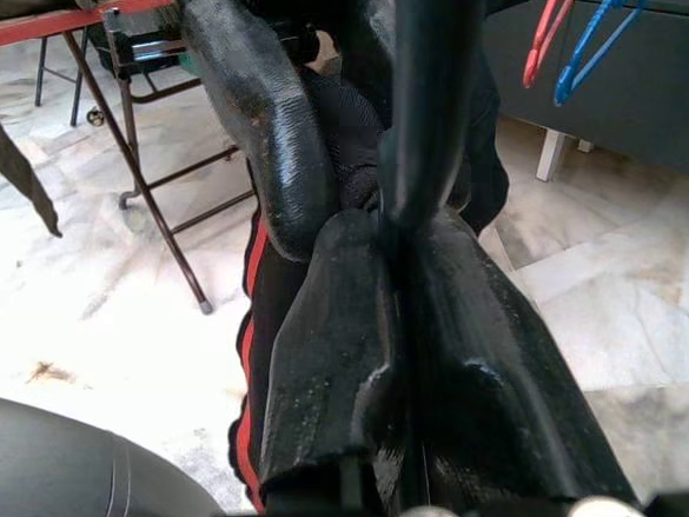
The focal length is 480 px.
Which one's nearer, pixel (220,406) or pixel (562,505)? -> pixel (562,505)
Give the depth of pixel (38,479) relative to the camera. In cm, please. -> 23.5
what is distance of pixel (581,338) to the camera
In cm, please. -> 93.4
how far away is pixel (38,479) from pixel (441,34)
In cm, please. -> 27.8
